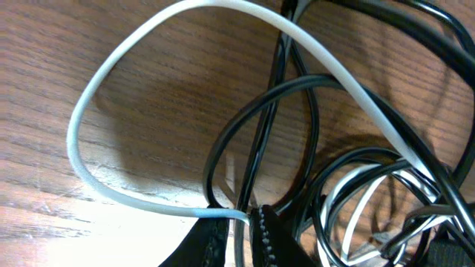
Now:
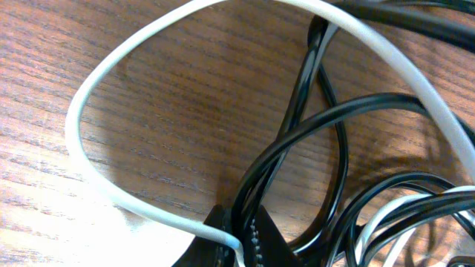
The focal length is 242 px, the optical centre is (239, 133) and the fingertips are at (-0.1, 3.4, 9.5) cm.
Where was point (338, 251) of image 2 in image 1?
[306, 216]
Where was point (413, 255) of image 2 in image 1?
[378, 223]
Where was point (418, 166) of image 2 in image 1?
[374, 142]
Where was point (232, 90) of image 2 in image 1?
[211, 77]
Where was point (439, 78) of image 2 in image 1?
[388, 67]
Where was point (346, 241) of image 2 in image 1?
[313, 209]
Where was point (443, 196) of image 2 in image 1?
[391, 165]
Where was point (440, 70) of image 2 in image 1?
[389, 60]
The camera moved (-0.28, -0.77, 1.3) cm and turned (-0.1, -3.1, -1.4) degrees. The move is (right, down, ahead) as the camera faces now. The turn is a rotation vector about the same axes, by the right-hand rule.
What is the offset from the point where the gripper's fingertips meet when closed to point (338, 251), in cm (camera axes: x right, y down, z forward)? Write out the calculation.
Same point in image 1: (306, 216)
Lens distortion: small
Without the rotation = (306, 216) rotated by (0.1, 3.1, 1.4) degrees = (318, 219)
Disparity in y = 219 − 251 = -32 px
Pixels from centre = 219 − 133 = 86 px
Depth = (focal length × move down − pixels from centre × move ahead) ÷ disparity = (242 × (-0.77) − 86 × 1.3) ÷ (-32) = (-186.34 − 111.8) ÷ (-32) = -298.14 ÷ (-32) = 9.3 cm
Right of the camera = (x − centre x) × depth ÷ focal length = (338 − 239) × 9.3 ÷ 242 = 3.8 cm
Down from the camera = (y − centre y) × depth ÷ focal length = (251 − 133) × 9.3 ÷ 242 = 4.5 cm
From the fingertips = (right, down, depth) − fingertips = (3.8, 4.5, 9.3) − (-0.1, 3.4, 9.5) = (3.9, 1.1, -0.2) cm
Is that point where the fingertips would close? maybe
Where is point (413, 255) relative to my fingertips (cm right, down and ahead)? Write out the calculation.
Same point in image 1: (378, 223)
Lens distortion: small
Without the rotation = (378, 223) rotated by (0.1, 3.1, 1.4) degrees = (394, 229)
Disparity in y = 229 − 255 = -26 px
Pixels from centre = 229 − 133 = 96 px
Depth = (focal length × move down − pixels from centre × move ahead) ÷ disparity = (242 × (-0.77) − 96 × 1.3) ÷ (-26) = (-186.34 − 124.8) ÷ (-26) = -311.14 ÷ (-26) = 12.0 cm
Right of the camera ≈ 8.8 cm
Down from the camera ≈ 6.1 cm
From the fingertips = (right, down, depth) − fingertips = (8.8, 6.1, 12.0) − (-0.1, 3.4, 9.5) = (8.9, 2.7, 2.5) cm
Is that point where the fingertips would close? no
